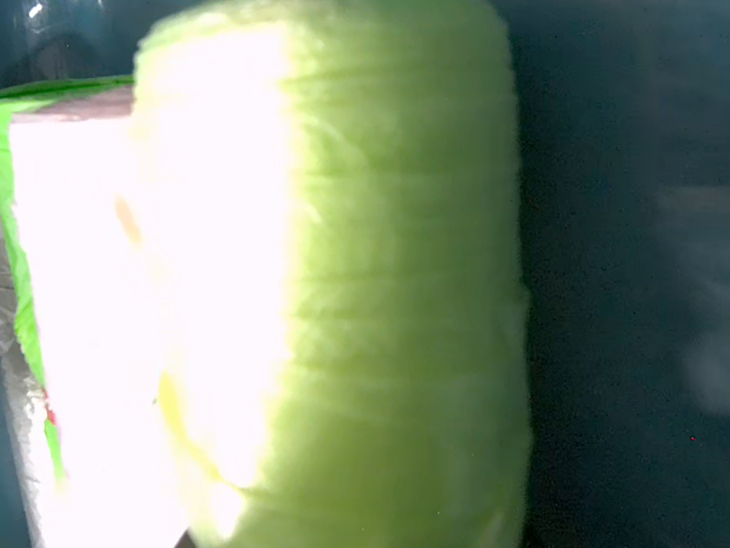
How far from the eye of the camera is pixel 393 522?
0.224 ft

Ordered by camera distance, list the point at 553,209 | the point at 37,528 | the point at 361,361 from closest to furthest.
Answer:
the point at 361,361 < the point at 553,209 < the point at 37,528

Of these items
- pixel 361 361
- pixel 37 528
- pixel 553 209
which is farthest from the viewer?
pixel 37 528

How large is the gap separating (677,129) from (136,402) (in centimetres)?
9.4

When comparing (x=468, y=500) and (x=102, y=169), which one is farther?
(x=102, y=169)

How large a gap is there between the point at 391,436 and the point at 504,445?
0.015 m

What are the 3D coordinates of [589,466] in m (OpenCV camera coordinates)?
(0.034, 0.026, 0.097)

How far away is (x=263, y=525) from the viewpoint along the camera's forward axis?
0.071m

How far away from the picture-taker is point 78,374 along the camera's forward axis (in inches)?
4.64

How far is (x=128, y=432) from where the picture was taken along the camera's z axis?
114 millimetres

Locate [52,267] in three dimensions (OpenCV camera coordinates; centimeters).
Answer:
(-5.7, -0.2, 11.4)

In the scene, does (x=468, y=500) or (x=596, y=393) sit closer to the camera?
(x=468, y=500)

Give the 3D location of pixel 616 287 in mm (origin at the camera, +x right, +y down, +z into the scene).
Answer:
(34, 1, 84)

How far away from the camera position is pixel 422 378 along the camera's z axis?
0.067 m

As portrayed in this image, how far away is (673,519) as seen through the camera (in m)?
0.089

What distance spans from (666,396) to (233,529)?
0.186 ft

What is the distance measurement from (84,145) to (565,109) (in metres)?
0.076

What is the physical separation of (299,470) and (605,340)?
0.046m

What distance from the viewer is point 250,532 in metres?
0.072

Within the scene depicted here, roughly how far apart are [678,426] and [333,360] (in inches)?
1.94

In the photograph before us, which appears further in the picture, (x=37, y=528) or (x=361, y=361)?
(x=37, y=528)

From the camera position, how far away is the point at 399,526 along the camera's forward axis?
6.8 cm

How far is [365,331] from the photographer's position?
0.065 meters
